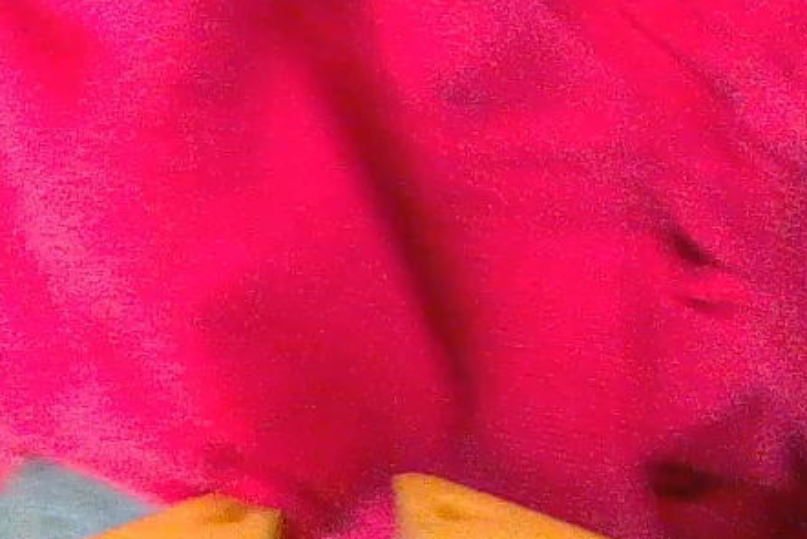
<question>Robot: what's my move to the red cloth at [285, 158] in my own frame, on all axes? Round it.</question>
<answer>Left 1 centimetre, up 3 centimetres and forward 5 centimetres.</answer>
